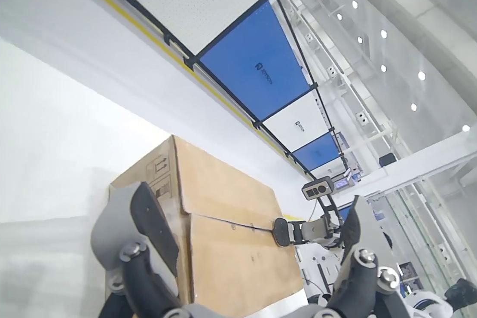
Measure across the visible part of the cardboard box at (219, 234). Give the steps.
Physical span ≈ 27.2 cm
Edges: (162, 143), (265, 306)
Span in pixels = √((265 - 162)² + (306 - 143)²) = 193 px
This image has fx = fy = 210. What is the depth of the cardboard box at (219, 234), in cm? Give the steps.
Depth = focal length · physical span / span in pixels = 210 · 27.2 / 193 = 29.6 cm
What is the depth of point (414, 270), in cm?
570.3
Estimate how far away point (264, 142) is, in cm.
342.0
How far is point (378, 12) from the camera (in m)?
5.014
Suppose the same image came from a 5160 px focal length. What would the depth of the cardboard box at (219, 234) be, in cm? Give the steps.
Depth = focal length · physical span / span in pixels = 5160 · 27.2 / 193 = 727.2 cm
